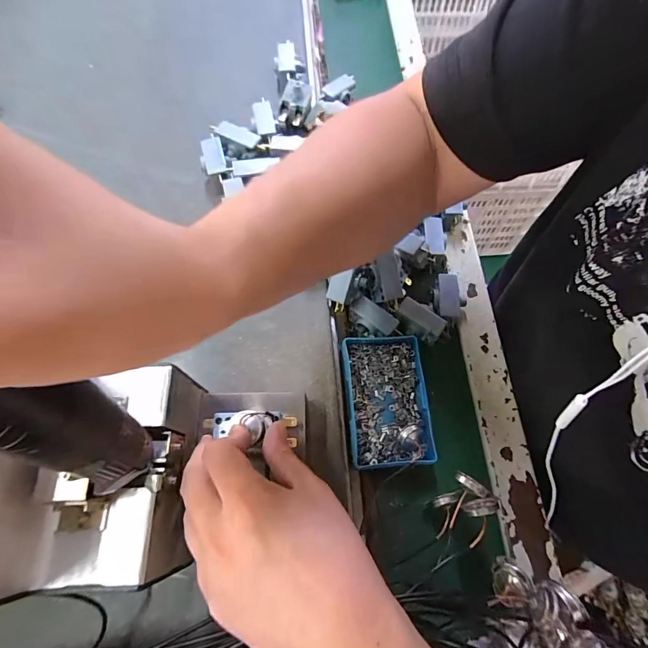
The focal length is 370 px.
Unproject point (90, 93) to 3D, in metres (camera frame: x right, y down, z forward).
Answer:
(-0.261, -0.253, 0.457)

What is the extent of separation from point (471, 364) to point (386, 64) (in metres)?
0.545

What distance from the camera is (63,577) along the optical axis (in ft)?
0.622

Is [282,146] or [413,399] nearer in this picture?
[413,399]

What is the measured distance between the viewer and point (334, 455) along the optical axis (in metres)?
0.291

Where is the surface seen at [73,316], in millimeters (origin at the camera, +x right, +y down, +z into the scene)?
(-53, -1, 82)

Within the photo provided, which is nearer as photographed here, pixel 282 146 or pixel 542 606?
pixel 542 606

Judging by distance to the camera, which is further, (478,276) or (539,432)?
(478,276)

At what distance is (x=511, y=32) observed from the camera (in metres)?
0.207

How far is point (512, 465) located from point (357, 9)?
0.667 metres

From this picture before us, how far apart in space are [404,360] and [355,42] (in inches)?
21.34

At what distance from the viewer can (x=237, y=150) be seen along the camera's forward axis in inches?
15.62

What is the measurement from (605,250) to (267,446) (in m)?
0.238

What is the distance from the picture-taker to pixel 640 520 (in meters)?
0.215

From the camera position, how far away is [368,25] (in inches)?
24.07

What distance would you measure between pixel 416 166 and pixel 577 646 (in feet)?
0.996

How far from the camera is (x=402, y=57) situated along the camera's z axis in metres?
0.536

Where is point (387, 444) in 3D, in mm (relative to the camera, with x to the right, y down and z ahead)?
(56, 107, 310)

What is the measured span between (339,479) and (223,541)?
0.414 ft

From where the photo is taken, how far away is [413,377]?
0.333 meters

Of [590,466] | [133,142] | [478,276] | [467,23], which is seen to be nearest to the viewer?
[590,466]

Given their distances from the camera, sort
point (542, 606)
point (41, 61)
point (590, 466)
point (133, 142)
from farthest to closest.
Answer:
1. point (41, 61)
2. point (133, 142)
3. point (590, 466)
4. point (542, 606)

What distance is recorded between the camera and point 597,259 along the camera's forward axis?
8.87 inches
